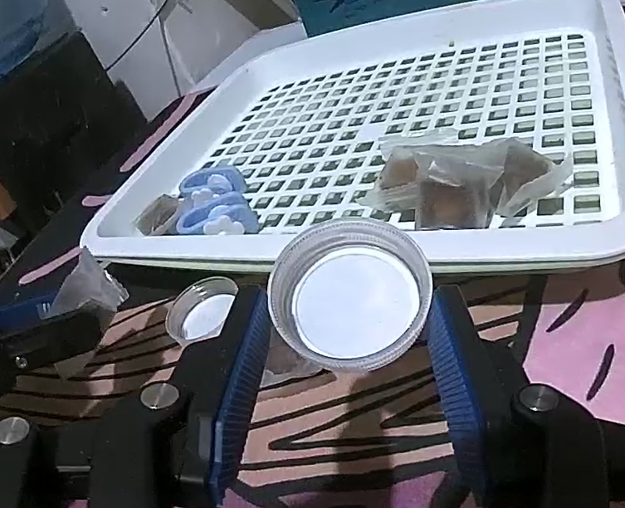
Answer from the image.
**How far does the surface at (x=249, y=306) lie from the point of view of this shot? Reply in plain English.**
The image puts the surface at (x=249, y=306) at a depth of 113 millimetres.

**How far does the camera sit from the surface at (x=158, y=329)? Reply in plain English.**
The camera depth at the surface at (x=158, y=329) is 266 millimetres.

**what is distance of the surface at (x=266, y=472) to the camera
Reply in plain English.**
Seen from the camera, the surface at (x=266, y=472) lies at a depth of 176 millimetres.

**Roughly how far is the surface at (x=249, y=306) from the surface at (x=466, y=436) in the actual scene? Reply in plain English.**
The real-world distance between the surface at (x=249, y=306) and the surface at (x=466, y=436) is approximately 54 millimetres.

